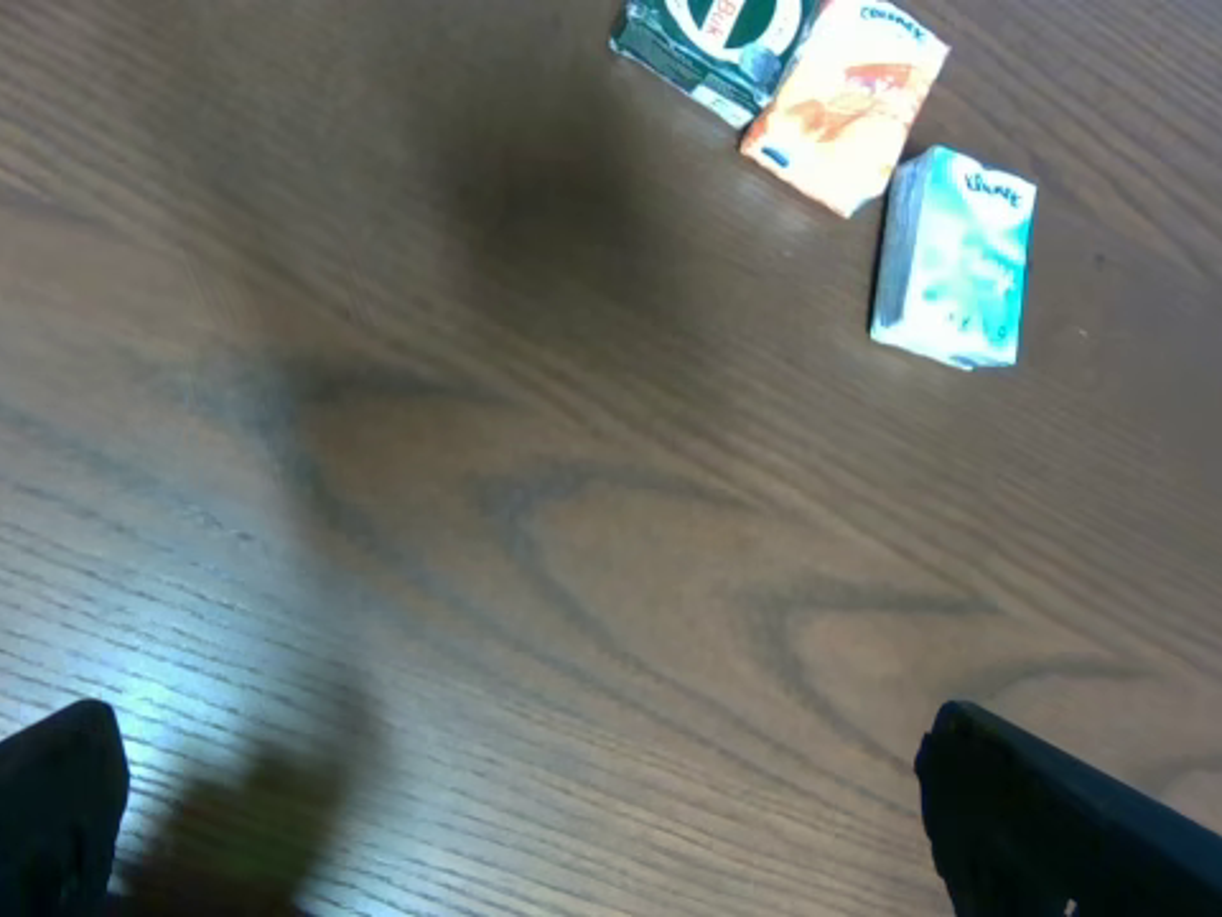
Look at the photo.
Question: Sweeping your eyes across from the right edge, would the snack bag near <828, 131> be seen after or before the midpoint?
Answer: before

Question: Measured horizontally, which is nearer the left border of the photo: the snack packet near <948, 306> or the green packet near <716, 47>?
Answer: the green packet

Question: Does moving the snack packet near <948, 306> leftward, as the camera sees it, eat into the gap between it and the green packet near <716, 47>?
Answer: yes

